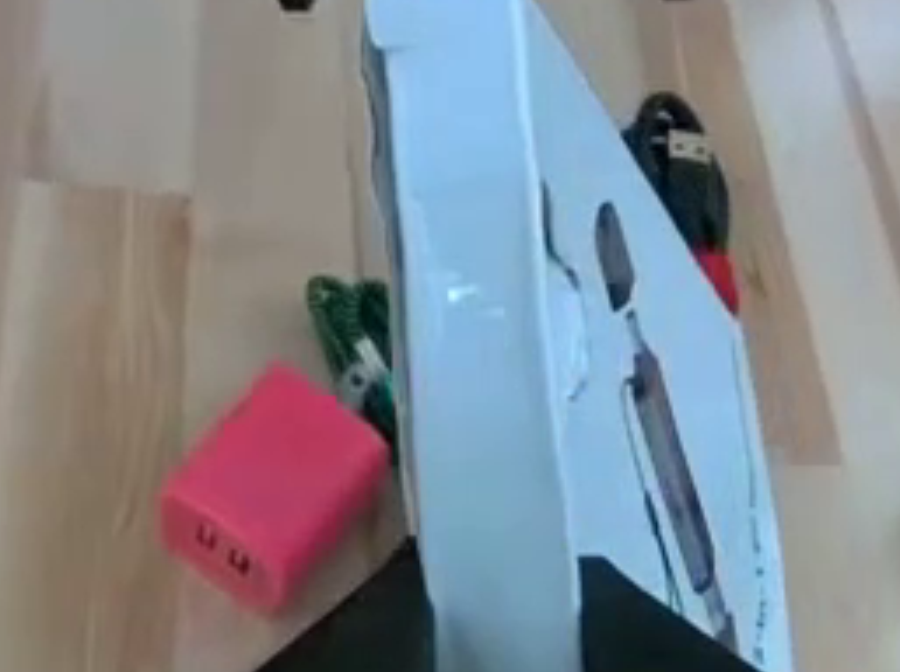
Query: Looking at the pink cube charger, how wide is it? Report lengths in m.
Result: 0.047 metres.
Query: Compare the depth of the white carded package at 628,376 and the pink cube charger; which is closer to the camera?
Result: The white carded package.
